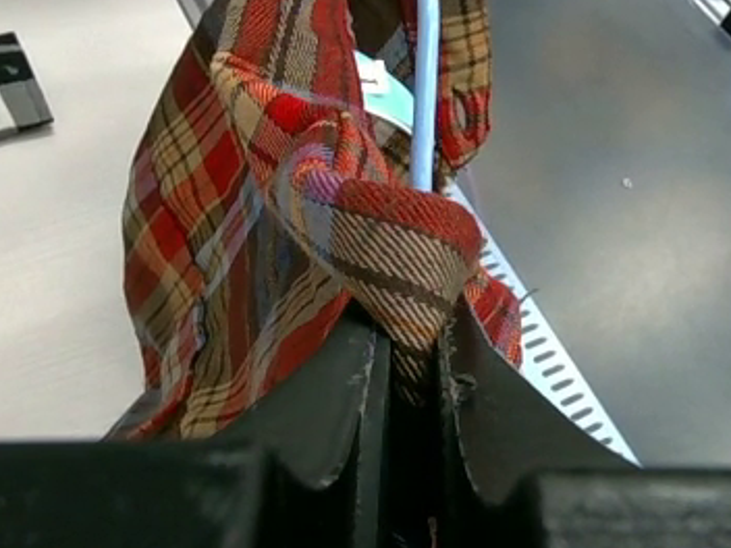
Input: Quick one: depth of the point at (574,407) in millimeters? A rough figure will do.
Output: That's 532 millimetres.
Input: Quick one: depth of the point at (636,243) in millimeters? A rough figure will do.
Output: That's 619 millimetres.
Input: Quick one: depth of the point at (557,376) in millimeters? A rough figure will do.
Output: That's 542 millimetres.
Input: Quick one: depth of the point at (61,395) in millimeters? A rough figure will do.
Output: That's 474 millimetres.
